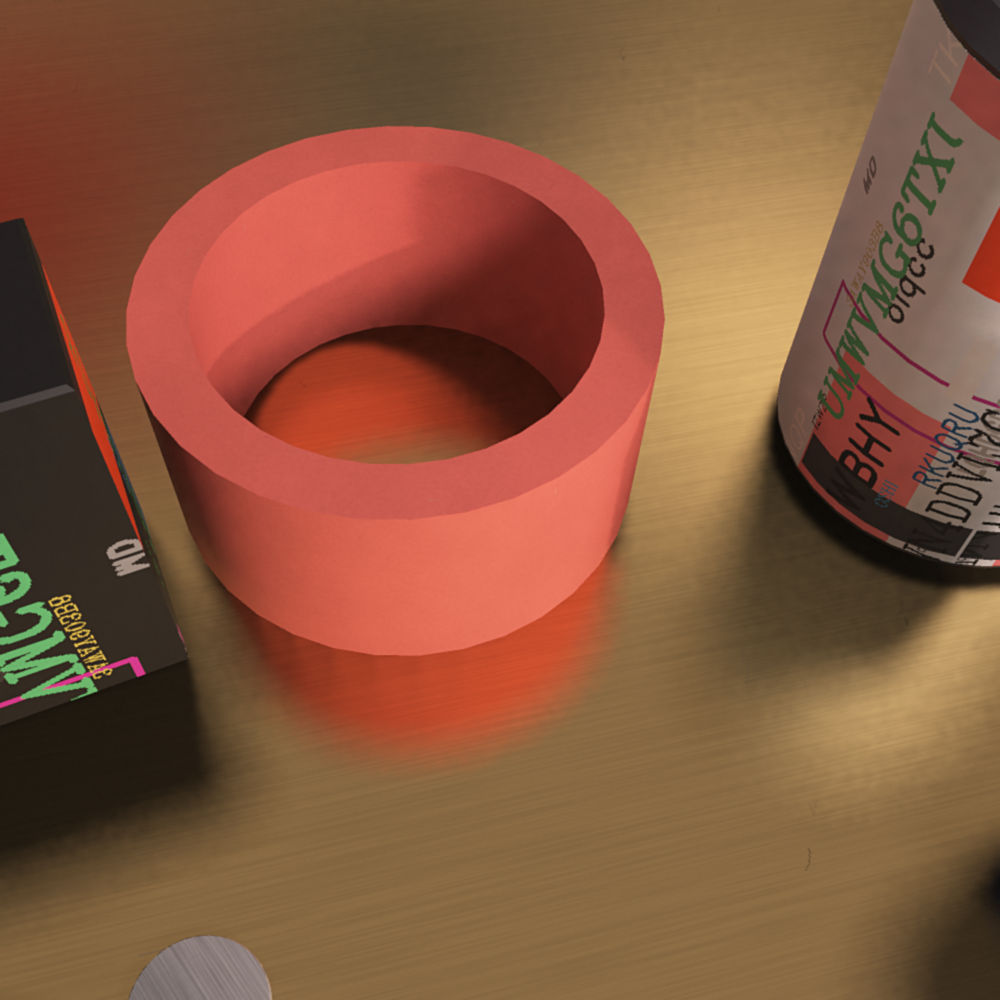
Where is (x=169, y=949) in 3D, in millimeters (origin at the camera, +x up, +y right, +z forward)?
(-74, -55, 191)

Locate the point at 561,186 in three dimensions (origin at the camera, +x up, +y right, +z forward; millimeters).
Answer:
(63, 12, 231)

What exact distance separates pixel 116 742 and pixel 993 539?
6.77 inches

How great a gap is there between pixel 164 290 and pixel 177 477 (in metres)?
0.04

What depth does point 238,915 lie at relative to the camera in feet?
0.64

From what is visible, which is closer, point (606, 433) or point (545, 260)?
point (606, 433)

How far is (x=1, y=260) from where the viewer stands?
0.17 metres

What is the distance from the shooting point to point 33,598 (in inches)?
7.37

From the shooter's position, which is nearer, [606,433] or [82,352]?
[606,433]

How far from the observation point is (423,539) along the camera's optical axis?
0.19m

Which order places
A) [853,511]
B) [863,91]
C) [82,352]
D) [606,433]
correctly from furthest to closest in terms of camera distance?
[863,91]
[82,352]
[853,511]
[606,433]

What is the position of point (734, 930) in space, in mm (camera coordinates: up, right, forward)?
(-73, 40, 197)

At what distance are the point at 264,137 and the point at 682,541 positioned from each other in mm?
162

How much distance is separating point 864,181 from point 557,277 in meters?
0.06

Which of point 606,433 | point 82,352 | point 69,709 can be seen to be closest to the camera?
point 606,433

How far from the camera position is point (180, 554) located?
236 mm

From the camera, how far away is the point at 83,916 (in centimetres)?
19.5

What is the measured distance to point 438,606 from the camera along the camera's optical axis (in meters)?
0.21

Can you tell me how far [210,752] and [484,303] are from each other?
4.53 inches

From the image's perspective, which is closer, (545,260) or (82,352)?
(545,260)

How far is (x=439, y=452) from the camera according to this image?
0.25 meters

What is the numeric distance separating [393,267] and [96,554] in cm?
10.3

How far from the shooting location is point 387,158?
23.4 centimetres
